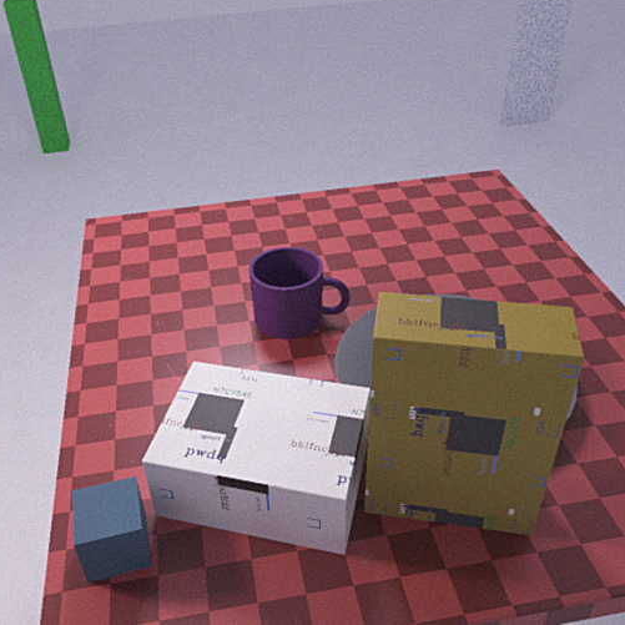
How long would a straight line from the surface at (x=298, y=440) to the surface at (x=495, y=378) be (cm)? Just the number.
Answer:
18
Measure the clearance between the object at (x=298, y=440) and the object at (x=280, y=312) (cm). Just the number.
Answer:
13
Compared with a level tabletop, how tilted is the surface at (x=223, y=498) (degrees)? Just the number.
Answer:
90
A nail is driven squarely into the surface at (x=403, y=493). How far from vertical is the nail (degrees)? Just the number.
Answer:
90
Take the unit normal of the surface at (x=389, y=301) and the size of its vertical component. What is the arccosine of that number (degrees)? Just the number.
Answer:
0
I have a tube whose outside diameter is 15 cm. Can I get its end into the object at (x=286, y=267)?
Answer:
No
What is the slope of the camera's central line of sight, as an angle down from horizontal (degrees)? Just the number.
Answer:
39
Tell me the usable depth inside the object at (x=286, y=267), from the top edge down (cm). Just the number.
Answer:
7
